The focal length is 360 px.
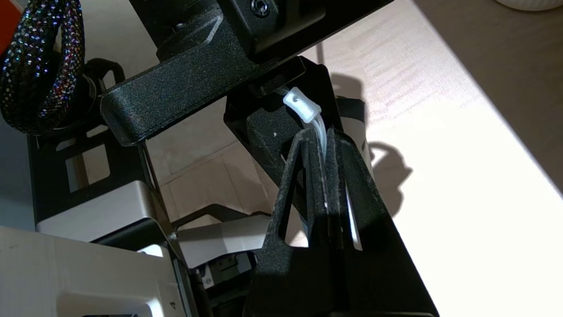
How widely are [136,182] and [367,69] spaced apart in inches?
12.22

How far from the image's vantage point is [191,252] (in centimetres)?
84.4

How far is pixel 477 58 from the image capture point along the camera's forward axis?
12.40 inches

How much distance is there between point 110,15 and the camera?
1565 millimetres

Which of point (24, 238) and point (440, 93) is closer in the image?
point (24, 238)

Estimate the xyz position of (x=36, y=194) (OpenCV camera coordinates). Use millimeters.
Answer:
(-320, 47, 474)

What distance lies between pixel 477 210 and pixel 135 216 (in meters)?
0.364

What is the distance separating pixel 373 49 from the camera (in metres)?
0.343

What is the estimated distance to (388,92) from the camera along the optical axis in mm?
322

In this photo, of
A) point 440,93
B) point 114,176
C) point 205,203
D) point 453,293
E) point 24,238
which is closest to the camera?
point 24,238

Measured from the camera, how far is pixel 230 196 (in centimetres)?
113.0

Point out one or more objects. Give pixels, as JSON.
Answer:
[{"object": "clear zip strip", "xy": [302, 105]}]

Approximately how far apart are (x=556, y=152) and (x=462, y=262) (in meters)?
0.115

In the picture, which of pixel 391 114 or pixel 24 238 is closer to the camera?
pixel 24 238

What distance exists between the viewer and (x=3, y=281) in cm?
20.1

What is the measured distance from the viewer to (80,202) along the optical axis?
1.502 feet

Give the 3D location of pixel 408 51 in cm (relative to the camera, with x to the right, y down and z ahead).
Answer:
(12.0, -10.1, 33.3)

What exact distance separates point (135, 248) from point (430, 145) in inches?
13.79
